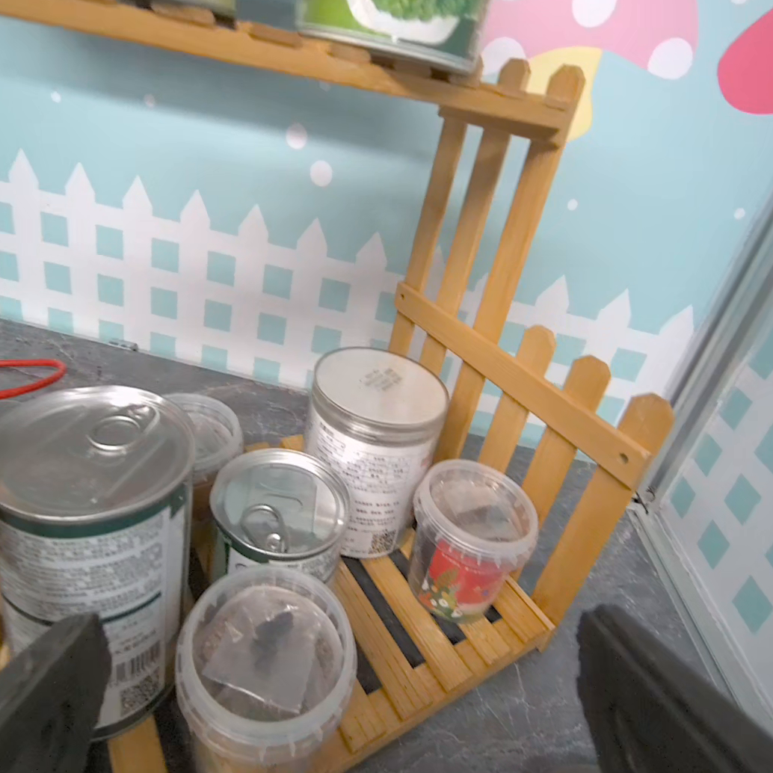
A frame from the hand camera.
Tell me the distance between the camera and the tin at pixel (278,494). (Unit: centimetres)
28.1 centimetres
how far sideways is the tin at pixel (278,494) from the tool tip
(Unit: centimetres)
3.7 centimetres to the left
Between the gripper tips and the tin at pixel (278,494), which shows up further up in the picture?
the tin at pixel (278,494)
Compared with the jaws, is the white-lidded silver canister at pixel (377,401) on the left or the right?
right
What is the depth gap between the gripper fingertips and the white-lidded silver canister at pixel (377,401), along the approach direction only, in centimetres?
20.0 centimetres
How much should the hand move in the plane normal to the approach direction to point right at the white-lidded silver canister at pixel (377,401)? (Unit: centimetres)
2.0 centimetres to the right; 6.4 centimetres down
